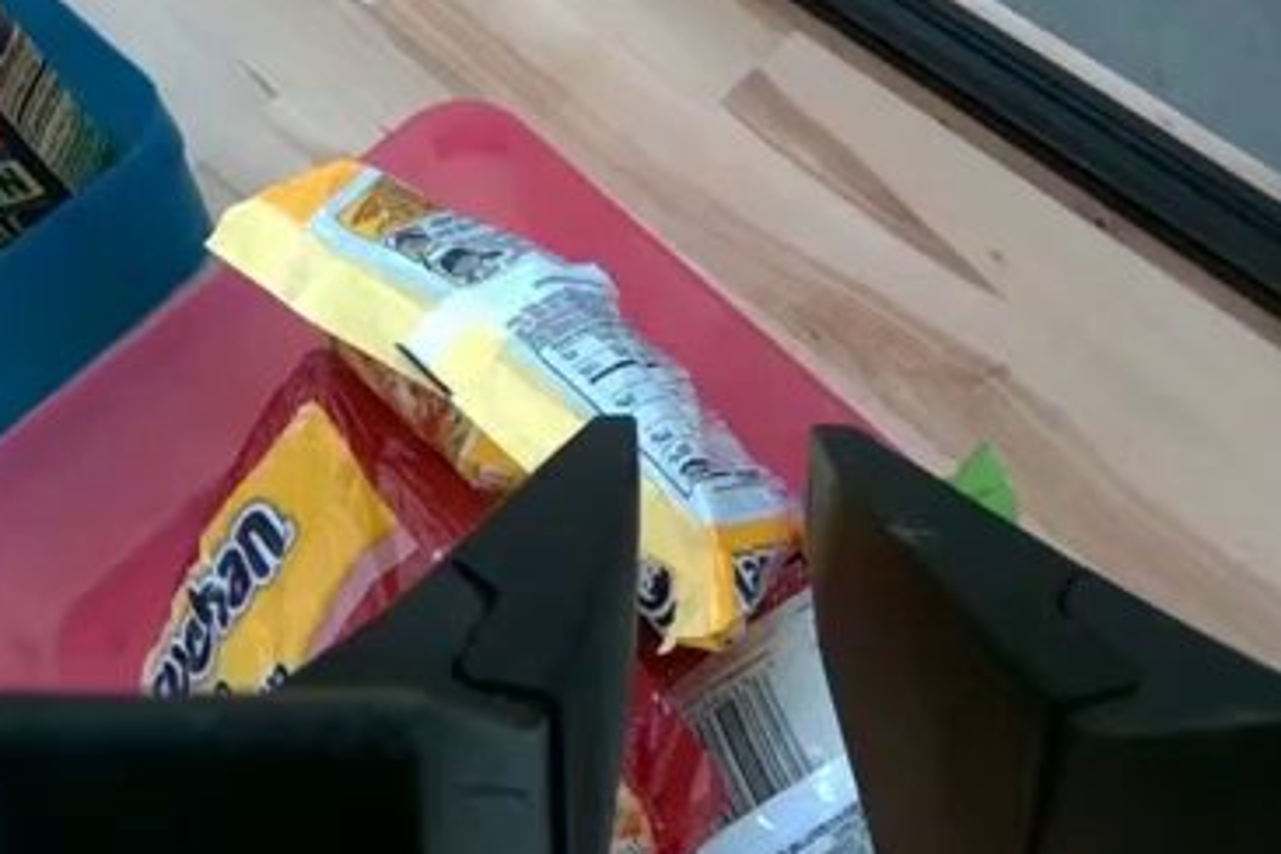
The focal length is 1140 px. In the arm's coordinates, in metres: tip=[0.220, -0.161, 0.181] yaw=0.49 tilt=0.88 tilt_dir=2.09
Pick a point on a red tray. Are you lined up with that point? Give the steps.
Red tray: at (29, 519)
Going straight down, the gripper lands at: (709, 655)
Error right in the picture ≈ -0.159 m
Error up in the picture ≈ 0.045 m
Picture right, in the arm's axes = (cos(yaw), sin(yaw)) = (cos(0.49), sin(0.49)) = (0.882, 0.471)
Picture up, in the arm's axes = (-sin(yaw), cos(yaw)) = (-0.471, 0.882)
Move = error right × picture right + error up × picture up = -0.159 × (0.882, 0.471) + 0.045 × (-0.471, 0.882) = (-0.161, -0.035) m
Goal = tip + move = (0.220, -0.161) + (-0.161, -0.035) = (0.059, -0.196) m
Distance to move = √((-0.161)² + (-0.035)²) = 0.165 m
Lined up (within 0.02 m)? 0.165 ≥ 0.02, so no
